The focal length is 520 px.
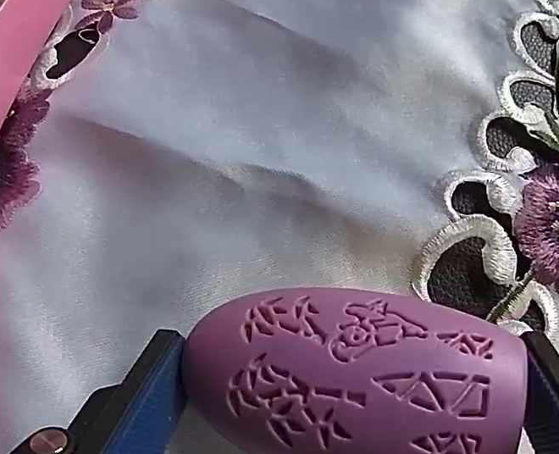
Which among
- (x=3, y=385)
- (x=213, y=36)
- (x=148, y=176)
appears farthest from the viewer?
(x=213, y=36)

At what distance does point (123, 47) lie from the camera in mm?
161

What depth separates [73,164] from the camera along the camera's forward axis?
0.142m

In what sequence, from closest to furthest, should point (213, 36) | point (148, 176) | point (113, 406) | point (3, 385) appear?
point (113, 406) < point (3, 385) < point (148, 176) < point (213, 36)

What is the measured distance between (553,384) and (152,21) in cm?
16.0

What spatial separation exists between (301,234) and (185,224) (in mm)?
31

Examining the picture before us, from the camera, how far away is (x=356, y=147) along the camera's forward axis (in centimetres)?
14.4

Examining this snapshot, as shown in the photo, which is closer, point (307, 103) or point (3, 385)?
point (3, 385)

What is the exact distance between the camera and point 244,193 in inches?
5.46

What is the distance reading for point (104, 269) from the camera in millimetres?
131

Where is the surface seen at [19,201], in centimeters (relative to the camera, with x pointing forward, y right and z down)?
(13.7, -7.5, -0.6)

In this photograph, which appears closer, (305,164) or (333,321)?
(333,321)

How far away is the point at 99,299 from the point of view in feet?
0.421

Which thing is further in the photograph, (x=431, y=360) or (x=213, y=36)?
(x=213, y=36)

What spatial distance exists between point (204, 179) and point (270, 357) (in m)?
0.059

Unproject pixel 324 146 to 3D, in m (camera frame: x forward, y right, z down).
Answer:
(0.144, 0.013, -0.023)

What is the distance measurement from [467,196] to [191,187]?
0.075m

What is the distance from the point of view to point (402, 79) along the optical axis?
15.4cm

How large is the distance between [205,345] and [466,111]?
0.338 ft

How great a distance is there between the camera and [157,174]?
0.141 meters

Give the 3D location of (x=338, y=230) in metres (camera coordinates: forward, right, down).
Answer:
(0.134, 0.015, 0.001)

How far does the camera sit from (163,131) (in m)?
0.146

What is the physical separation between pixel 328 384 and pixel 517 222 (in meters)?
0.075
